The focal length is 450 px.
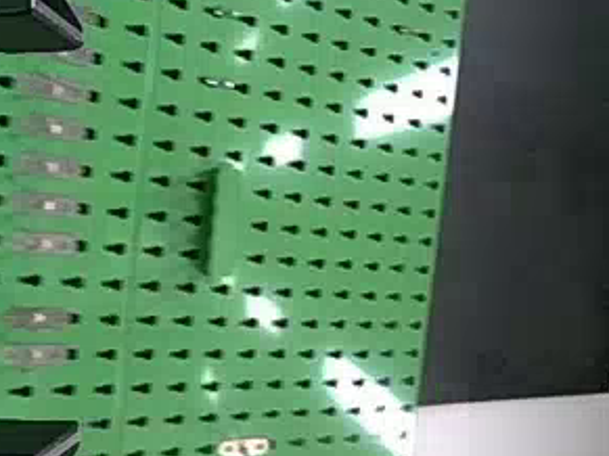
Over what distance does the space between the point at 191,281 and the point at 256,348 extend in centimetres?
14.6

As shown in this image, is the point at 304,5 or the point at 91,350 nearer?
the point at 91,350

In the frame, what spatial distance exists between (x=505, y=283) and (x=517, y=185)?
0.683 ft

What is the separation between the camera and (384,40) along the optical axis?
0.741 metres

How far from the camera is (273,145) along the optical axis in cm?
68.8

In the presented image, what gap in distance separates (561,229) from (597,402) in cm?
46.9

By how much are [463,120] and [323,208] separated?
0.368 metres

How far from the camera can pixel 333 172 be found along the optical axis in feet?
2.375

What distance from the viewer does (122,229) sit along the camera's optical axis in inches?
24.58

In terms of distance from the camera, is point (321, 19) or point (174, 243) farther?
point (321, 19)

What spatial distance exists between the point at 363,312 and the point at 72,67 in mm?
557

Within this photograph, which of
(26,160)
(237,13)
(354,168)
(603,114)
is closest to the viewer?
(26,160)

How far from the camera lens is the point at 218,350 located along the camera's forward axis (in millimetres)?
683

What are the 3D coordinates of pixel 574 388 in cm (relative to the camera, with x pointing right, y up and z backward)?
(63.5, -37.7, -103.7)

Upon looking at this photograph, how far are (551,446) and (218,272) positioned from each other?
94.9 centimetres

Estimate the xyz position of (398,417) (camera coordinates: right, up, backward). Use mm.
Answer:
(168, -337, -793)

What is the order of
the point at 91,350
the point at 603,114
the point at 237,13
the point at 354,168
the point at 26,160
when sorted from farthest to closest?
the point at 603,114 → the point at 354,168 → the point at 237,13 → the point at 91,350 → the point at 26,160

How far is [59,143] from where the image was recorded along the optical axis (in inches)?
23.37

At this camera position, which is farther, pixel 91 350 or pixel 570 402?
pixel 570 402

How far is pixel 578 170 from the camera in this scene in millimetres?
985

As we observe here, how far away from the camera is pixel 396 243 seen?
76.8cm

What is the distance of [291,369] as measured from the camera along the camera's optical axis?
0.718 m

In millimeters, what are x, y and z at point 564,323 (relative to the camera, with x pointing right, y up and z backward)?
(591, -217, -1009)
